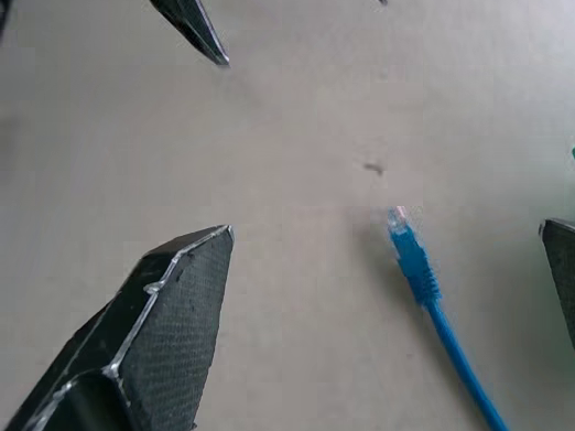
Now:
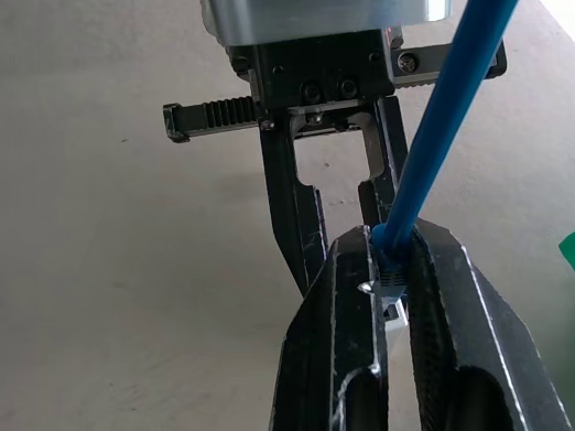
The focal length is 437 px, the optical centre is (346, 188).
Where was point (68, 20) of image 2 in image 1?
out of view
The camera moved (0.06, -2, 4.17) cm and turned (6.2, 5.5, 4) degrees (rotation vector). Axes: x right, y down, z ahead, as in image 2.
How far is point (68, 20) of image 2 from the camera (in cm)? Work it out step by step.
Same point in image 1: out of view, so can't triangulate
Depth ≈ 22.7 cm
